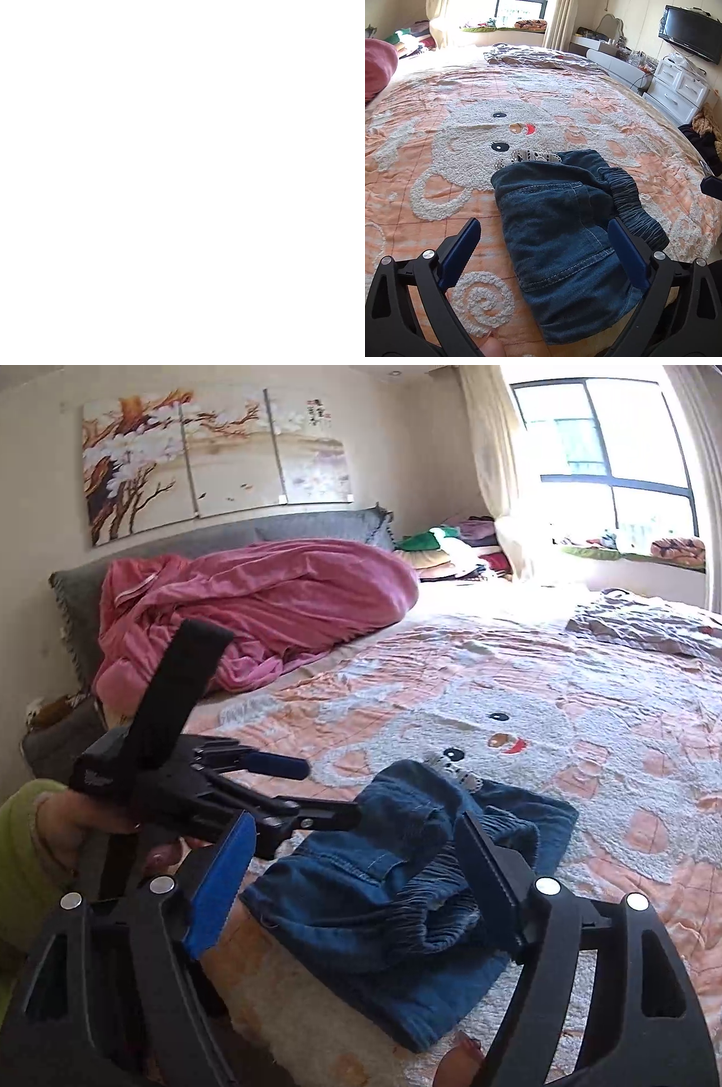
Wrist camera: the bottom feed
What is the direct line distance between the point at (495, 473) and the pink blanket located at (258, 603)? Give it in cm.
252.9
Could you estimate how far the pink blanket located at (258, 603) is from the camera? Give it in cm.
84.3
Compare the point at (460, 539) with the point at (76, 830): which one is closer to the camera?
point at (76, 830)
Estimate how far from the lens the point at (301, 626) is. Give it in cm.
89.5
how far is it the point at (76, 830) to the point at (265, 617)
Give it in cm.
79.4
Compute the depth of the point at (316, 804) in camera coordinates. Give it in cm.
18.4
